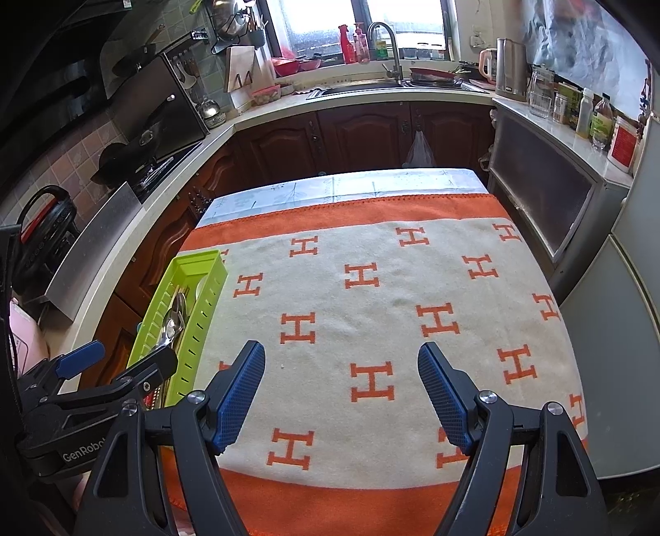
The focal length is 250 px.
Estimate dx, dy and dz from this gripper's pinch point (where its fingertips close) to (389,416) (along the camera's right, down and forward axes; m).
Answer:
(0.048, 0.100, 0.102)

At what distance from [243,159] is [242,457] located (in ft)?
3.557

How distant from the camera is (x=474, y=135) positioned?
0.827m

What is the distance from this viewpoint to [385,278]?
34.1 centimetres

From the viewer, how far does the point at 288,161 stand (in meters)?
0.983

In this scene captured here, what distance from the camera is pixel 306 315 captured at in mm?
325

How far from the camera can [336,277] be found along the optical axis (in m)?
0.356

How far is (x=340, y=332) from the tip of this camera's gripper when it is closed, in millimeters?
174

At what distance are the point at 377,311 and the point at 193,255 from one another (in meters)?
0.322

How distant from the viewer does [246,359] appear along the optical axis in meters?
0.099

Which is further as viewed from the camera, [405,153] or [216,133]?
[405,153]

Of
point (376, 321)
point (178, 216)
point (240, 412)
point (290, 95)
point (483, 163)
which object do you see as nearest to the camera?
point (240, 412)

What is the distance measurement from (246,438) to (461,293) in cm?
31.9

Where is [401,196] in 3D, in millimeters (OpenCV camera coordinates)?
(113, -165, 450)

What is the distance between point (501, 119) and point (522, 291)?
0.849 meters

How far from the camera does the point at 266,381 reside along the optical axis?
0.276 meters

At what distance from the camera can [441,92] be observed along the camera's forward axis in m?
0.699

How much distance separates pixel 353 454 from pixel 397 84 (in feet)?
4.565

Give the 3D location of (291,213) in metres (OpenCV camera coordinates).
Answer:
(-0.097, -0.134, 0.472)

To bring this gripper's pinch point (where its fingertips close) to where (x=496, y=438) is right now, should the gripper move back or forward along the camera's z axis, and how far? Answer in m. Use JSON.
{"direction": "back", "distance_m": 0.076}

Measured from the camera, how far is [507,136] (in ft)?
2.253

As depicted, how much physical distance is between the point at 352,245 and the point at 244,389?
0.320 meters

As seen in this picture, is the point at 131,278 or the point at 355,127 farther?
the point at 355,127

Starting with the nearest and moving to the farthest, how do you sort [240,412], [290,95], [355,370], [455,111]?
[240,412], [355,370], [455,111], [290,95]

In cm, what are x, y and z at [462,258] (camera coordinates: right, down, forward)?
(17.6, -3.5, 33.8)

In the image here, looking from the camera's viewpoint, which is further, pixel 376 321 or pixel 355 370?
pixel 376 321

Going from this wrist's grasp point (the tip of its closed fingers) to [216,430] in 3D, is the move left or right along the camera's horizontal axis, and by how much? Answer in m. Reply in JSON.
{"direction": "left", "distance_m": 0.041}
